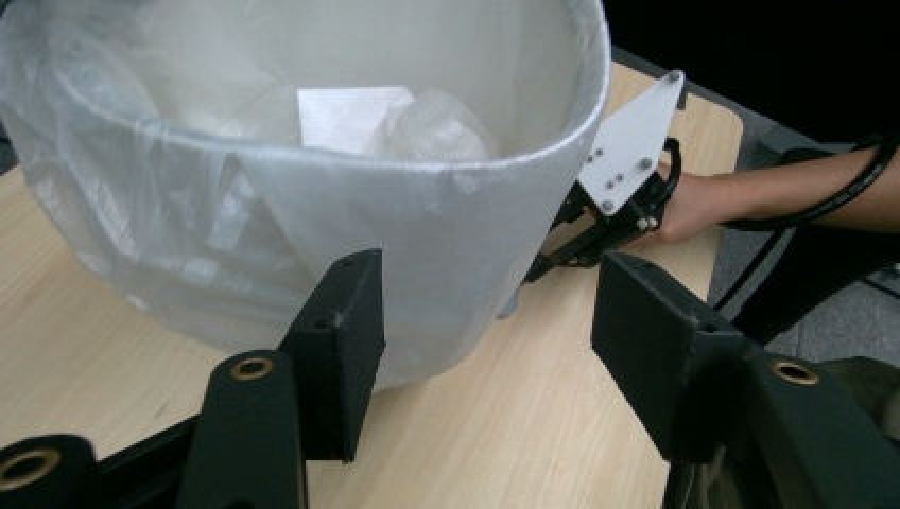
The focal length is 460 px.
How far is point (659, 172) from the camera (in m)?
0.309
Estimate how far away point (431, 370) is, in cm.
22.7
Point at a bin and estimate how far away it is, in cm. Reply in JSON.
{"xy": [372, 200], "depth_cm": 14.6}
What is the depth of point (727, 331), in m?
0.070
